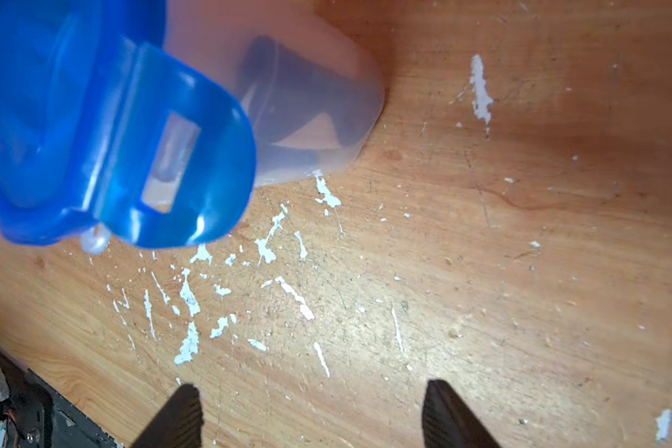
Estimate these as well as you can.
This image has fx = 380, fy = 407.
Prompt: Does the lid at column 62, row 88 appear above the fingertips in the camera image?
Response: Yes.

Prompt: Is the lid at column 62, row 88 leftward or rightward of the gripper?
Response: The answer is left.

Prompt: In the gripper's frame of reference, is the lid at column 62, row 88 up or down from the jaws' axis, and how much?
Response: It's 7.0 cm up in the gripper's frame.

